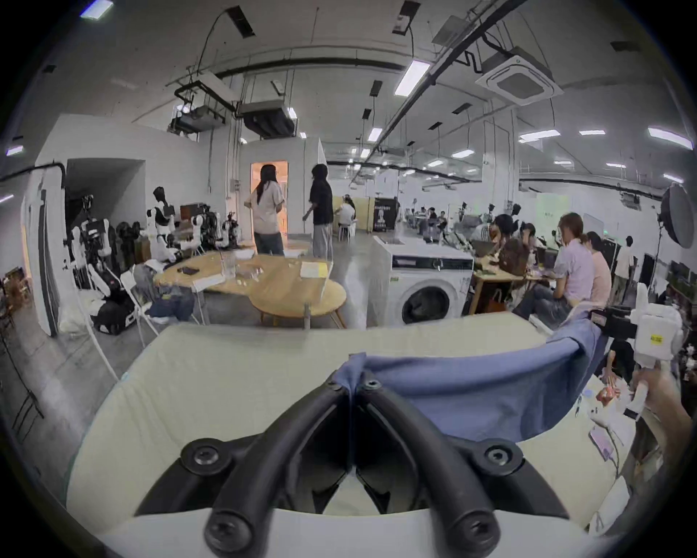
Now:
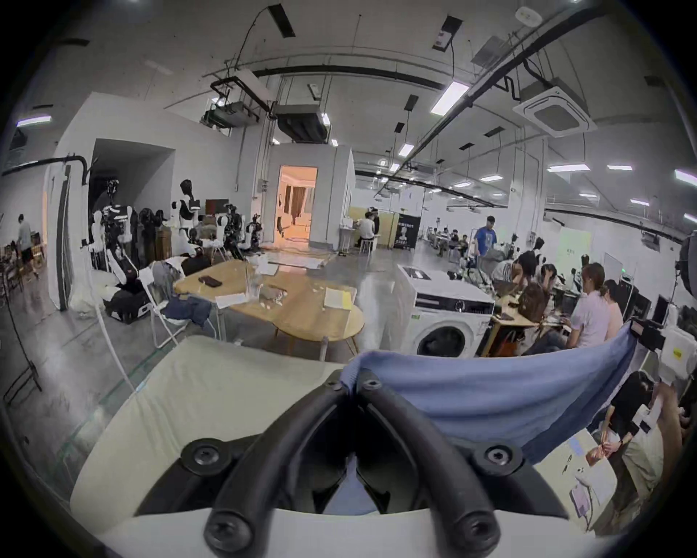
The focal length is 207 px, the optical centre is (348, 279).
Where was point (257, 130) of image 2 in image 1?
[224, 132]
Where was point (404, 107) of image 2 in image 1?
[369, 93]
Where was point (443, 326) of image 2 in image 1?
[425, 286]
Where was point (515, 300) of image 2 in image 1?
[495, 258]
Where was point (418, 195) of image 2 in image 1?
[392, 179]
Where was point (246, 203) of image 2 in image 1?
[220, 204]
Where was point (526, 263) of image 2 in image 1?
[503, 225]
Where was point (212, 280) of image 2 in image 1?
[190, 269]
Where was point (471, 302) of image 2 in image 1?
[449, 260]
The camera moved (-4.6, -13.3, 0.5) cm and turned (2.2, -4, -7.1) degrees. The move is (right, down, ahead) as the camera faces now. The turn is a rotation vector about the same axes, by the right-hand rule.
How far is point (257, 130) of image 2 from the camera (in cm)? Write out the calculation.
Match in image 1: (224, 132)
Lens distortion: too large to triangulate
Depth ≈ 421.2 cm
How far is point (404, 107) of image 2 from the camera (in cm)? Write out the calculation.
Match in image 1: (369, 93)
Lens distortion: too large to triangulate
Depth ≈ 510.4 cm
